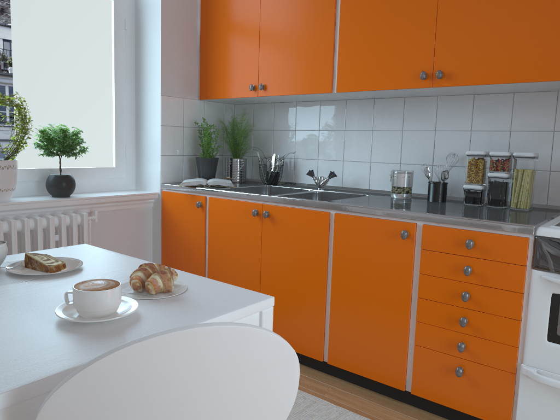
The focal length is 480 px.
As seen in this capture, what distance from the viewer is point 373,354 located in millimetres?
2206

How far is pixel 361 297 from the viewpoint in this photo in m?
2.23

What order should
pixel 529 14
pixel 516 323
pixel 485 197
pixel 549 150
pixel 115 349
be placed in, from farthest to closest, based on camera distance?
pixel 485 197 > pixel 549 150 > pixel 529 14 > pixel 516 323 > pixel 115 349

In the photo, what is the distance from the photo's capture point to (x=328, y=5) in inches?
101

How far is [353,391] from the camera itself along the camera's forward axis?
2.25 meters

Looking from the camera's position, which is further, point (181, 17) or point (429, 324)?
point (181, 17)

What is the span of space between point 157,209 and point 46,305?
2123 millimetres

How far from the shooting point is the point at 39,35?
2.67 m

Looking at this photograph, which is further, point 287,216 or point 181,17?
point 181,17

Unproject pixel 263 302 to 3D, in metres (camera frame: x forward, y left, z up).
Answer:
(1.11, 0.00, -0.22)

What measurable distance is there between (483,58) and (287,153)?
1.44 meters

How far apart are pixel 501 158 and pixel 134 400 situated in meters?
2.05

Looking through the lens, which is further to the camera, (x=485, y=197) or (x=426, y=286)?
(x=485, y=197)

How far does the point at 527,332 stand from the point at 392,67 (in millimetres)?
1330

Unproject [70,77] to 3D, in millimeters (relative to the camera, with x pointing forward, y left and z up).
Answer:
(2829, 1136, 739)

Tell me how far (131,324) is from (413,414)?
5.19ft

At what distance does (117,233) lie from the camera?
9.78 feet

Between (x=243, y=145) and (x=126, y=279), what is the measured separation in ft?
7.09

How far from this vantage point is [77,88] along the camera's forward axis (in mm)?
2867

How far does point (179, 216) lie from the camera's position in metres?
3.00

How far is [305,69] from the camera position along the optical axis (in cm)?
269

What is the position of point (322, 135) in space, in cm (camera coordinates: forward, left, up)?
(308, -36, 44)

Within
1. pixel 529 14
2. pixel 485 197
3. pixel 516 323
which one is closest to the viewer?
pixel 516 323
